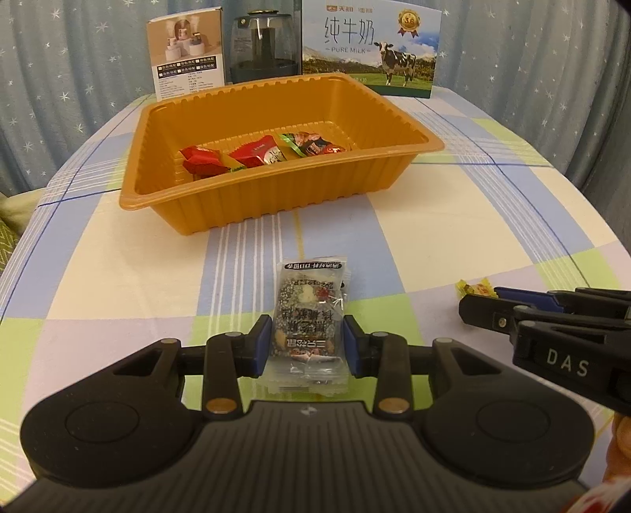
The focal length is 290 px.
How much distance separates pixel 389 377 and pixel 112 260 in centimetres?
24.5

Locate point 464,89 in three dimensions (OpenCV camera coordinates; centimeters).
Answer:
(47.7, -48.7, 70.7)

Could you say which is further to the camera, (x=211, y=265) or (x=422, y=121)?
(x=422, y=121)

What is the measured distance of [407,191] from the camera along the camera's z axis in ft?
0.952

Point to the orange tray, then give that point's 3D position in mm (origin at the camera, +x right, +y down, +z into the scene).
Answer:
(276, 201), at (-26, -40, 244)

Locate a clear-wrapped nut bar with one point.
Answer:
[306,316]

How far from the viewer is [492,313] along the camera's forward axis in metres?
0.140

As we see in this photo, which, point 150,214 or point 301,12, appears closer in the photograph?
point 150,214

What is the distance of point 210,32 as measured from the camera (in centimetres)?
38.7

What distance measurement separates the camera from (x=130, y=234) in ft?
0.788

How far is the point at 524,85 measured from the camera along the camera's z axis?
71.7cm

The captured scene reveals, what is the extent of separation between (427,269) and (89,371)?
266 mm

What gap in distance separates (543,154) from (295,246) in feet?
3.940

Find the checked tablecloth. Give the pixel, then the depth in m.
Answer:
(434, 245), 0.239 m

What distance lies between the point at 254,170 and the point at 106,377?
0.162m

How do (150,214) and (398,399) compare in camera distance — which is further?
(150,214)

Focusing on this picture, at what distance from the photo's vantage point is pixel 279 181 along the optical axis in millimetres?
220

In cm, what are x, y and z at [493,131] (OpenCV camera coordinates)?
(34.4, -21.9, 43.4)

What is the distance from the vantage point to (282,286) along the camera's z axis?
16.6cm

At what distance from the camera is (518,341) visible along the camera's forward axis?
9.9 centimetres
